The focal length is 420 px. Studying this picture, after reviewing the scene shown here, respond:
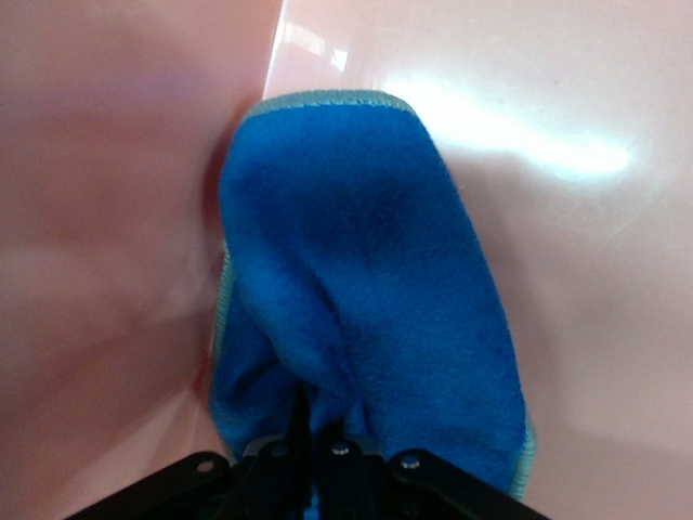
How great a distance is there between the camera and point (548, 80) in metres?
0.13

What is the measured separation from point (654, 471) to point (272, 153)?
180 millimetres

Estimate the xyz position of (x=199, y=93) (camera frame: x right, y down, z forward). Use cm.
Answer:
(-4.5, -5.1, 12.6)

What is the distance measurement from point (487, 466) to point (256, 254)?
0.334 feet

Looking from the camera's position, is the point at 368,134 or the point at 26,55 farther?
the point at 368,134

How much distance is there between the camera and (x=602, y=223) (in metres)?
0.14

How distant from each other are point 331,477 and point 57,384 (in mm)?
80

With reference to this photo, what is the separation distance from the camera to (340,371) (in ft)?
0.43

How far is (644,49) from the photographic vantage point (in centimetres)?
12.4

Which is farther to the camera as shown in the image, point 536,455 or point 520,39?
point 536,455

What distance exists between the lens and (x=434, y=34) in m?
0.14

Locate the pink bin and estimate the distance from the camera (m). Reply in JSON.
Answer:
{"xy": [563, 130], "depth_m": 0.135}

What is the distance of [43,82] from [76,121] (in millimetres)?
11

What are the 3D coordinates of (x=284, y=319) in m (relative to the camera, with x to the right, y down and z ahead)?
(-0.020, 0.018, 0.130)

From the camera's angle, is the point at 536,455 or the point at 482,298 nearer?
the point at 482,298

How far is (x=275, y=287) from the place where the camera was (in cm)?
13.2

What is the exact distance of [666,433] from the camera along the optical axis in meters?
0.15

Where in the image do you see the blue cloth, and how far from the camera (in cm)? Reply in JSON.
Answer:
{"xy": [368, 294], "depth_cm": 13.6}

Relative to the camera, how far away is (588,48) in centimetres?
12.7
